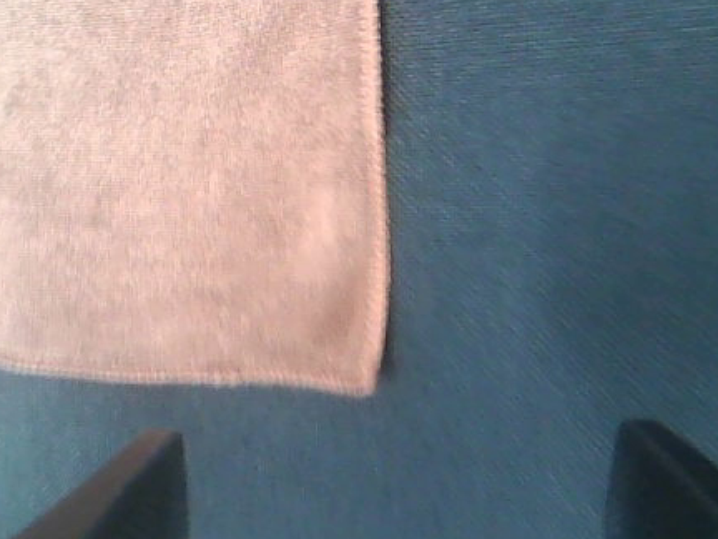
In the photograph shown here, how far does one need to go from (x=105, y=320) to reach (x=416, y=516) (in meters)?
0.107

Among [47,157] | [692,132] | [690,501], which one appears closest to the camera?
[690,501]

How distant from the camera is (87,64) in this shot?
0.776 feet

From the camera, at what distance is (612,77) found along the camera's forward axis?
18.4 cm

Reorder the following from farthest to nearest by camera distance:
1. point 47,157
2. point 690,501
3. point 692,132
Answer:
point 47,157, point 692,132, point 690,501

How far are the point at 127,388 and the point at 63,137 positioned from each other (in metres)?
0.076

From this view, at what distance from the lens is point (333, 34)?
20.8cm

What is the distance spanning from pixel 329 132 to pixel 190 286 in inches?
2.43

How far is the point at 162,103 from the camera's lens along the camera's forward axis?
0.755 ft

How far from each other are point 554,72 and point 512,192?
0.029m

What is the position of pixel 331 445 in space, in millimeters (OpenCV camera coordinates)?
(-8, 48, 230)

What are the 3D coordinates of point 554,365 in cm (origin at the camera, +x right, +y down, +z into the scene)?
(4.7, 2.3, 20.0)

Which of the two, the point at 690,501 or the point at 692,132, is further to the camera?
the point at 692,132

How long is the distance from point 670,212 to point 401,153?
65 mm

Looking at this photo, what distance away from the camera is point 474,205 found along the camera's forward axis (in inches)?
7.91

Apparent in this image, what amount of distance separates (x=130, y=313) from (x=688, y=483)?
0.184m

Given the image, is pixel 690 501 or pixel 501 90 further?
pixel 501 90

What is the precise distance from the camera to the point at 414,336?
0.701 feet

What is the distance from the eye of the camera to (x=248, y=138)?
0.222 metres

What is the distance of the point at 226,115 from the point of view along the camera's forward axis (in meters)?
0.223

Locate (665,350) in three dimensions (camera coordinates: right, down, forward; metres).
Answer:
(0.070, 0.019, 0.189)

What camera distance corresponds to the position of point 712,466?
0.329 feet

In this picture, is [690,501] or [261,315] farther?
[261,315]
